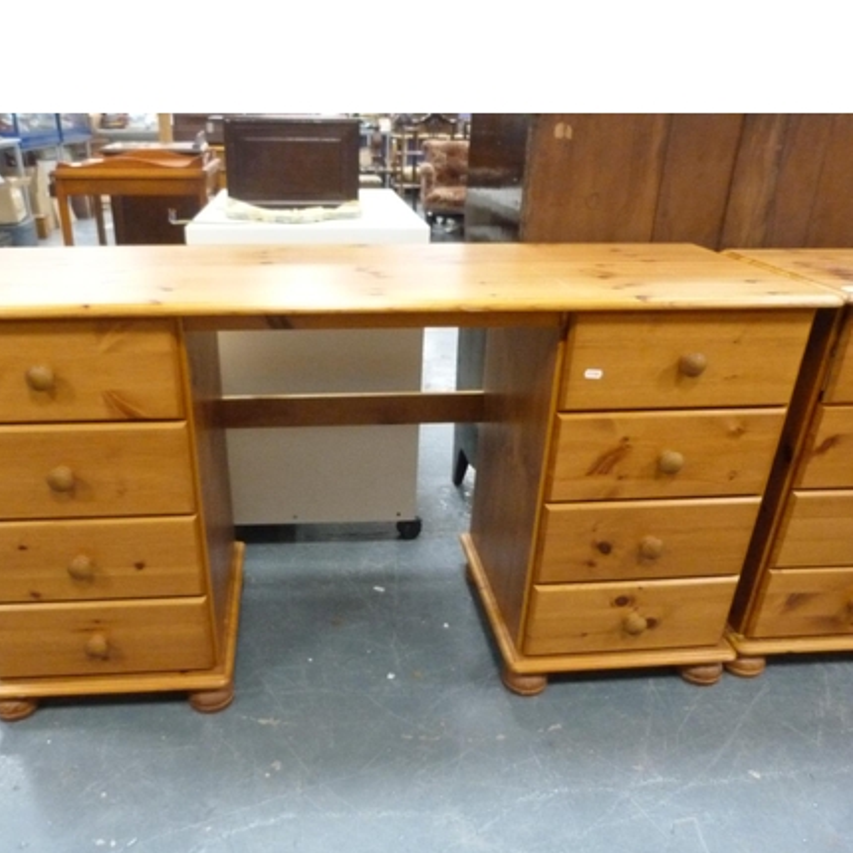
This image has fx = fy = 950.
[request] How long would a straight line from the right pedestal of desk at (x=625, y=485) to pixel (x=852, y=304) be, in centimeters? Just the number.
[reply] 46.7
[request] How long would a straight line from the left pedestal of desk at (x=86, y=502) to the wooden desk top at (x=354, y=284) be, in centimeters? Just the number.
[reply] 58.5
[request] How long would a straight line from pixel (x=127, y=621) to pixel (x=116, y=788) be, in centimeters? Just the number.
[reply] 28.8
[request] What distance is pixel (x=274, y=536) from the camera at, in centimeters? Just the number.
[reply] 239.8
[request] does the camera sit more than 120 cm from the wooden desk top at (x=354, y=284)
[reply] yes
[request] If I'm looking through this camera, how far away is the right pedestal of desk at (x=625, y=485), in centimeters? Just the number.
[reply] 167.4
